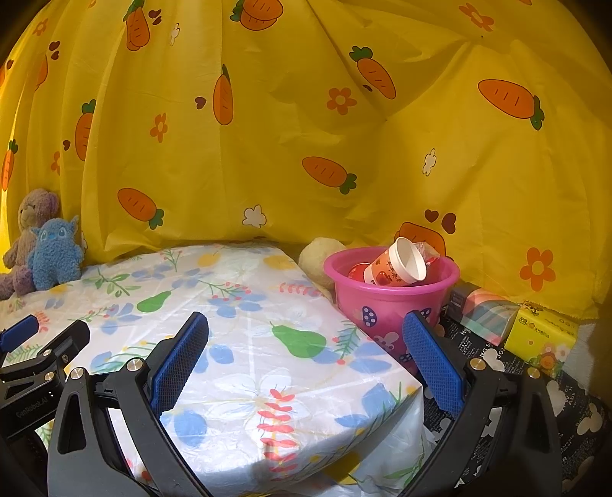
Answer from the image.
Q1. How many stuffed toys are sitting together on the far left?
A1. Two

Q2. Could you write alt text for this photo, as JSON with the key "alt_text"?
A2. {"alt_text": "Black gripper jaws with blue pads in front of a flower-patterned cover, with stuffed toys, a pink tub and a yellow carrot-print backdrop."}

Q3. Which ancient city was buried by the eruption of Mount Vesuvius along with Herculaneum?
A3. Pompeii was buried along with Herculaneum when Vesuvius erupted in AD 79.

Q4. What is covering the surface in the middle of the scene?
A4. A white plastic cover with a floral print

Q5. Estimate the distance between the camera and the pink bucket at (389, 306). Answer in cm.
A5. 31 centimeters

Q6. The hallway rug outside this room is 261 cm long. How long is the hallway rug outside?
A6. The hallway rug is 261 cm long.

